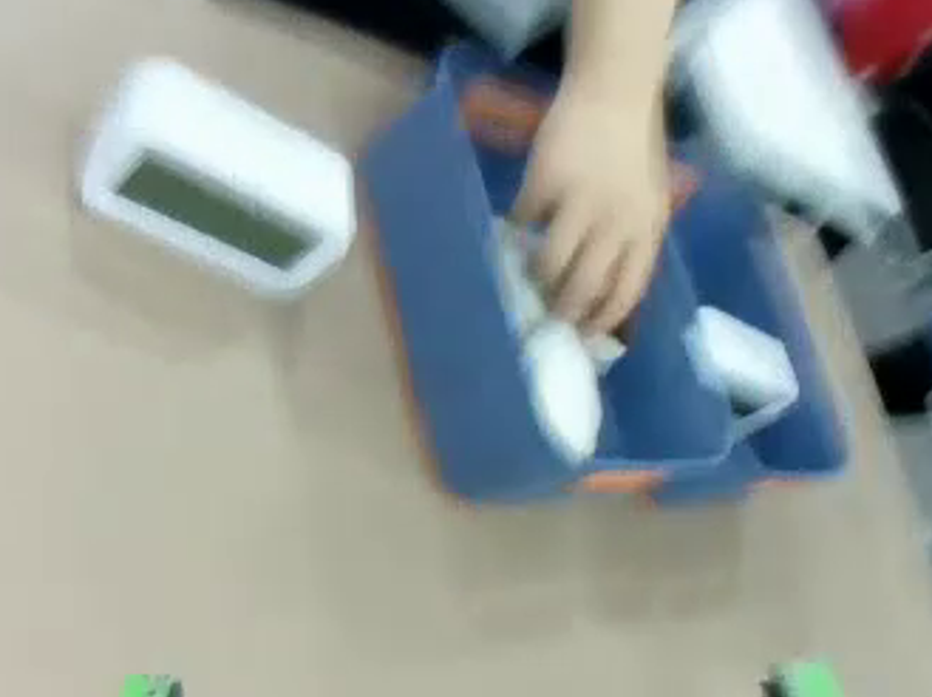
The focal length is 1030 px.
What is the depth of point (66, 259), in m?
0.470
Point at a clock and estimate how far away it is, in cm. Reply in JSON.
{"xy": [219, 179], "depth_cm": 47.6}
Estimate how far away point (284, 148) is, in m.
0.506
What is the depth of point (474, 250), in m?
0.565
